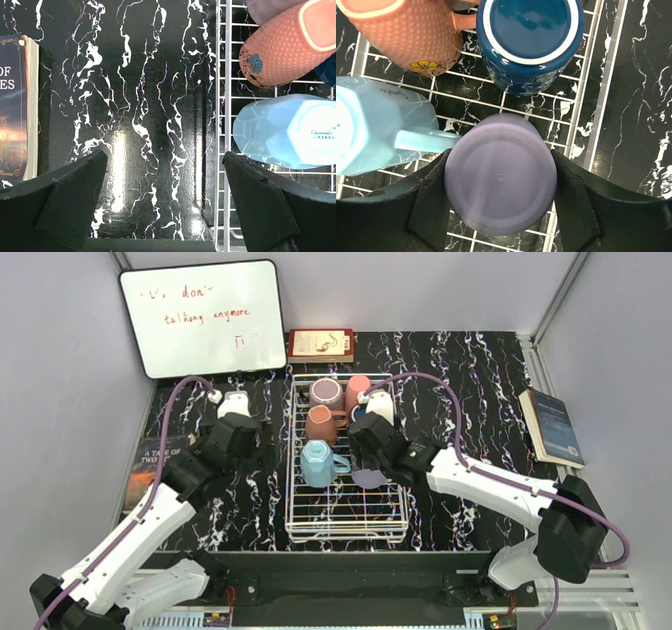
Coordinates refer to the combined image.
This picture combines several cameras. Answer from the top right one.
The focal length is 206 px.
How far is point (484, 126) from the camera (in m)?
0.110
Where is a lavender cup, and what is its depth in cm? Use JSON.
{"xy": [500, 181], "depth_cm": 10.9}
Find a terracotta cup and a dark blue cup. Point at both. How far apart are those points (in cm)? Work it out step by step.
Terracotta cup: pixel (409, 36), depth ≈ 15.5 cm
Dark blue cup: pixel (530, 36), depth ≈ 15.2 cm
Gap across the image ≈ 9.2 cm
Depth gap = 15.5 - 15.2 = 0.3 cm
Distance = √(gap across the image² + depth gap²) = √(9.2² + 0.3²) = 9.2 cm
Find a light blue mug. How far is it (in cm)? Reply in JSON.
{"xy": [372, 126], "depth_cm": 13.6}
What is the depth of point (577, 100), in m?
0.278
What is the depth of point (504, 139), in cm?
10.8
